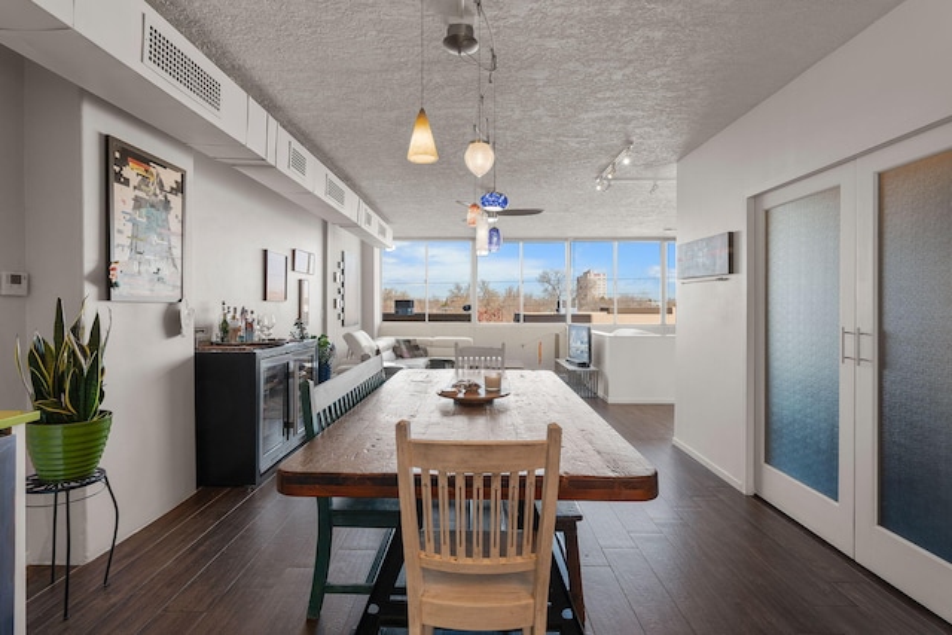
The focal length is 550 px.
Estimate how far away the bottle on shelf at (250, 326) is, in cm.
435.2
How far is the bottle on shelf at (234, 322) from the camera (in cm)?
413.7
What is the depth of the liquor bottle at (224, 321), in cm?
408.6
